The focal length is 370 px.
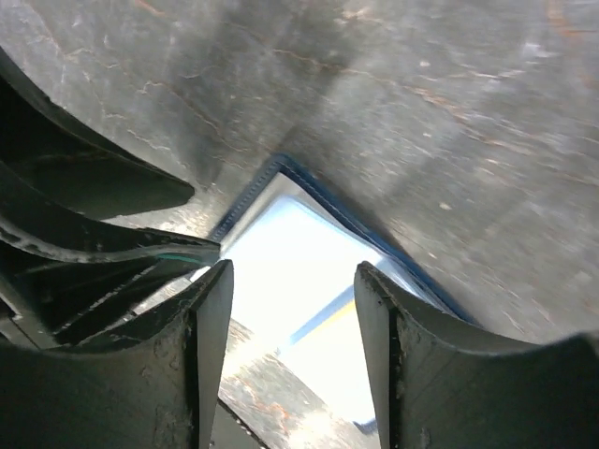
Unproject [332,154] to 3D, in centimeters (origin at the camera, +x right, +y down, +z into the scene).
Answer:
(1.7, -3.5, 17.9)

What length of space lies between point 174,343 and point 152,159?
165 millimetres

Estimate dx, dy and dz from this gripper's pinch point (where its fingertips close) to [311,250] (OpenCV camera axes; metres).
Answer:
(0.009, -0.004, 0.053)

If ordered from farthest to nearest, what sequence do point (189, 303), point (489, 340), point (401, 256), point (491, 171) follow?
point (401, 256) > point (491, 171) > point (189, 303) > point (489, 340)

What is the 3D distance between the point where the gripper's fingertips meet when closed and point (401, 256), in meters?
0.07

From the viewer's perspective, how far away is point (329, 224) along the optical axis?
0.632 ft

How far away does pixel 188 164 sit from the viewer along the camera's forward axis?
0.689ft

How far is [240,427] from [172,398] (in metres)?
0.24

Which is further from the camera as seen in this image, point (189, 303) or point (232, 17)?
point (232, 17)

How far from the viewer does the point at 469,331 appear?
0.08 m

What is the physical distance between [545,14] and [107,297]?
0.686 ft

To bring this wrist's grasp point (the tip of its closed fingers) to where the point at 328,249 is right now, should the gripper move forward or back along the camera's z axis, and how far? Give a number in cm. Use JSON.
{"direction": "forward", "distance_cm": 4.9}

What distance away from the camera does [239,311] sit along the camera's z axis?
0.24 meters

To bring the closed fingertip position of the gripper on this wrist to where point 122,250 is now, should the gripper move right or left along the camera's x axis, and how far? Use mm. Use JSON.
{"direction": "left", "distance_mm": 69}

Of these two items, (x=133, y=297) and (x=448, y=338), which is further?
(x=133, y=297)

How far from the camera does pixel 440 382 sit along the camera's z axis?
6.3cm

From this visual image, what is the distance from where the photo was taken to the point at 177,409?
0.08 meters

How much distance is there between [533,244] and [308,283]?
0.371 ft

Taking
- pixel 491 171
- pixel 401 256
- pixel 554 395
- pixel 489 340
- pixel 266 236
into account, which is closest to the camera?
pixel 554 395

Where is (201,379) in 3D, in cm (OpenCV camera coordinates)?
(-2.6, 4.2, 10.0)

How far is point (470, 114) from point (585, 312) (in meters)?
0.10

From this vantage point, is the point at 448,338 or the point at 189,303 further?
the point at 189,303

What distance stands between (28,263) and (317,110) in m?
0.13

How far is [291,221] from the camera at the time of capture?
0.20m

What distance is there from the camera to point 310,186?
7.43 inches

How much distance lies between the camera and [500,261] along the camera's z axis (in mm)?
170

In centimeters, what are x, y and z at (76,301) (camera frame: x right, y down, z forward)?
(-9.2, 3.2, 15.1)
